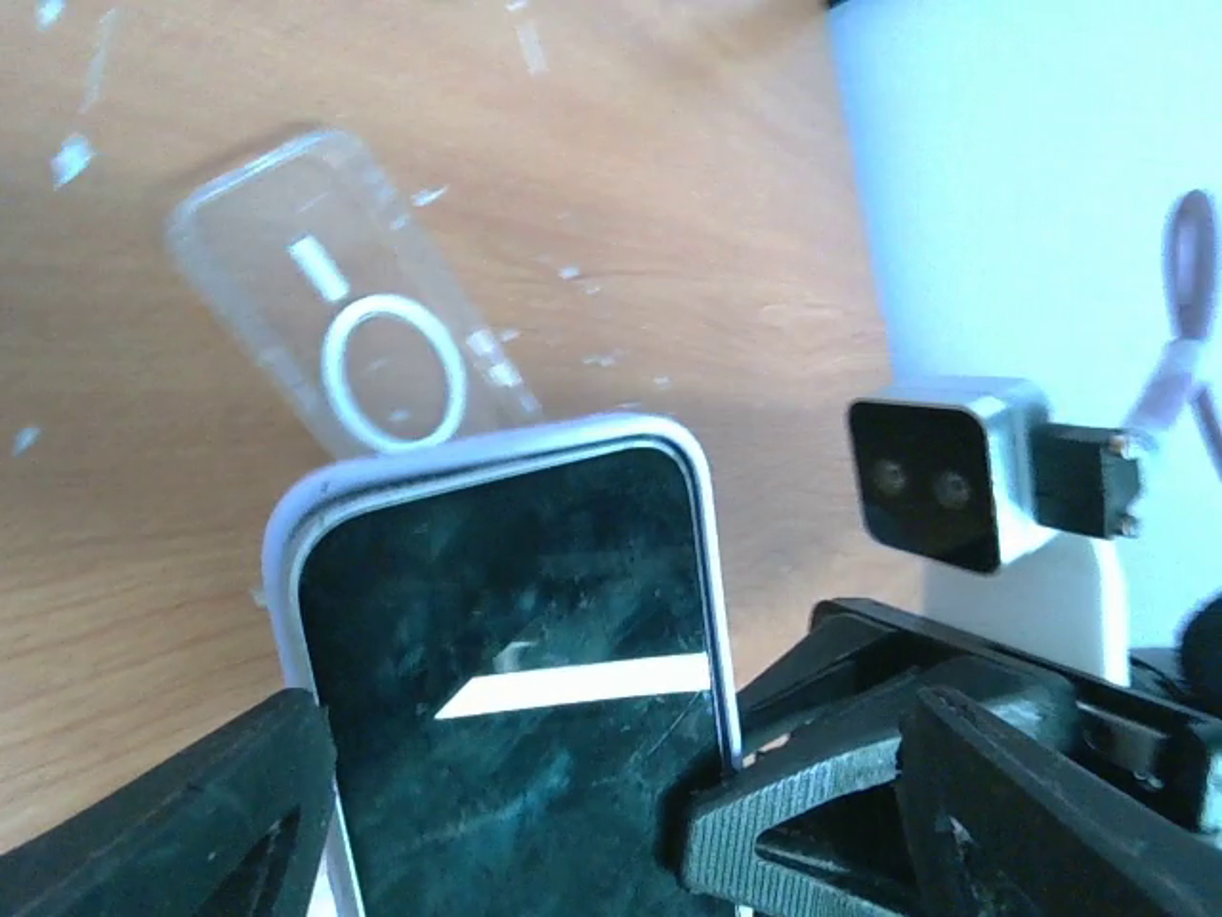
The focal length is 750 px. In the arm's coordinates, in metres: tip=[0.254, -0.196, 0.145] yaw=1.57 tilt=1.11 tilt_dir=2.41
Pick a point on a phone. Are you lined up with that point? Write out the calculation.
Phone: pixel (503, 612)
Spot straight below the gripper: (439, 726)
Gap right in the image: about 0.005 m
Gap up in the image: about 0.017 m
Image right, in the arm's axes = (cos(yaw), sin(yaw)) = (cos(1.57), sin(1.57)) = (0.001, 1.000)
Image up, in the arm's axes = (-sin(yaw), cos(yaw)) = (-1.000, 0.001)
Move = gap right * image right + gap up * image up = 0.005 * (0.001, 1.000) + 0.017 * (-1.000, 0.001) = (-0.017, 0.005) m
New position = tip + move = (0.254, -0.196) + (-0.017, 0.005) = (0.237, -0.191) m
Distance to move = sqrt((-0.017)^2 + 0.005^2) = 0.018 m
Lined up (within 0.02 m)? 0.018 < 0.02, so yes
